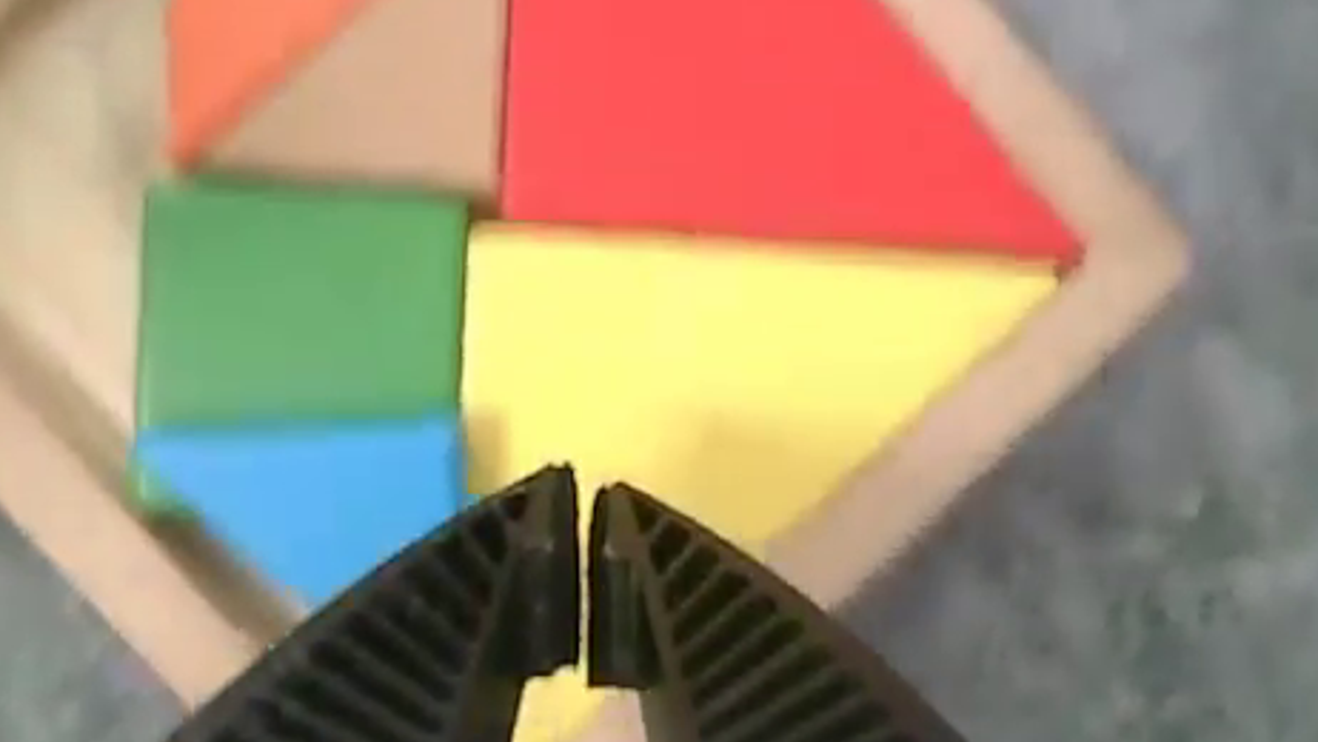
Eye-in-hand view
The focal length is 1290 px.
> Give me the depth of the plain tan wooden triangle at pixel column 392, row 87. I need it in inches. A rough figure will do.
approx. 6 inches
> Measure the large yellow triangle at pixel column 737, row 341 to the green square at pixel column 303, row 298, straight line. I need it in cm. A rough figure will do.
approx. 5 centimeters
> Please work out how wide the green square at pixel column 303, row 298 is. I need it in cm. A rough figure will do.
approx. 4 centimeters
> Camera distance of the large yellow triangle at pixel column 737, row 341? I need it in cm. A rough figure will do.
approx. 15 centimeters
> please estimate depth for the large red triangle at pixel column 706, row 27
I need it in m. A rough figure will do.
approx. 0.15 meters
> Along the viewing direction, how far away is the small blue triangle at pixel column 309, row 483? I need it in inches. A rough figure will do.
approx. 6 inches
